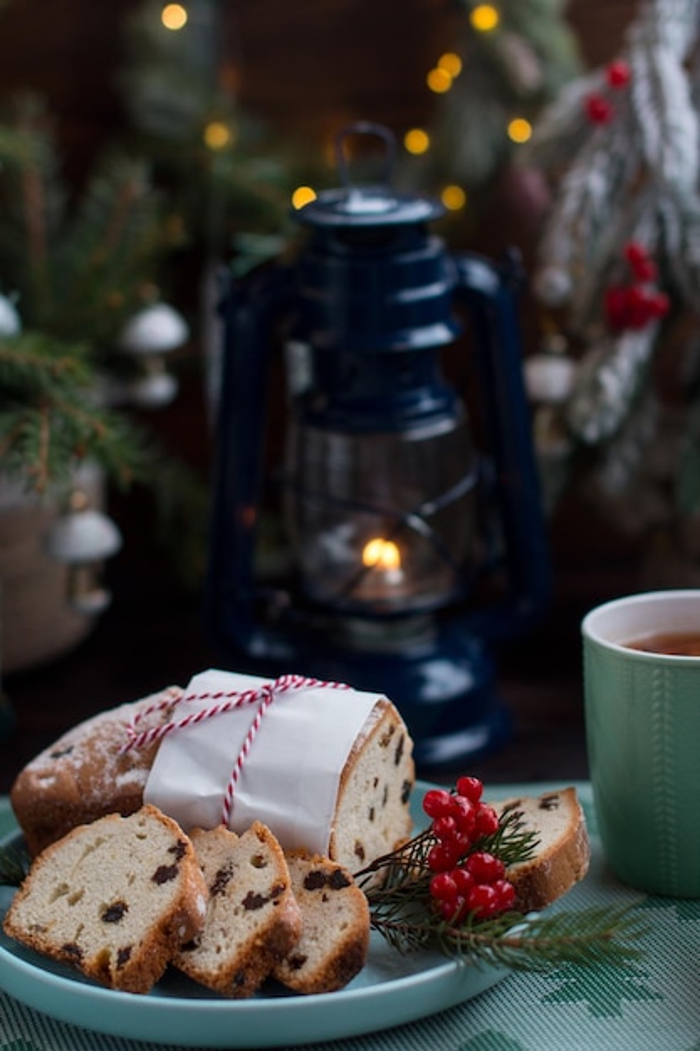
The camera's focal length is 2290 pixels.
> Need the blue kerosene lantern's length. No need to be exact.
0.26 metres.
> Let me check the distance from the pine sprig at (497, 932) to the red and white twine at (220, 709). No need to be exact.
0.12 metres.
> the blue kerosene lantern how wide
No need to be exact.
0.13 metres.
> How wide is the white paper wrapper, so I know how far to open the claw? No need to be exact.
0.07 metres.
